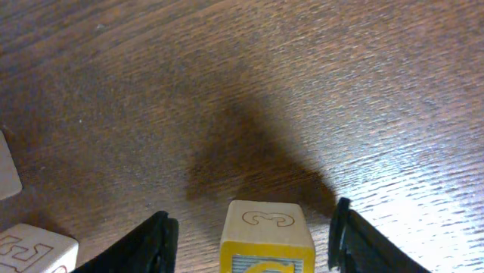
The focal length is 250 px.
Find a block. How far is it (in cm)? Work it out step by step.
Pixel: (266, 243)
Opposite edges: (221, 236), (311, 236)
Span in the image = 311 - 221 = 90 px
True span ≈ 2.9 cm
Distance from the camera = focal length * true span / span in the image = 250 * 2.9 / 90 = 8.1 cm
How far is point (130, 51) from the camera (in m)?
0.099
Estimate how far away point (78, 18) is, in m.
0.098
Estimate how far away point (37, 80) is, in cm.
10.4
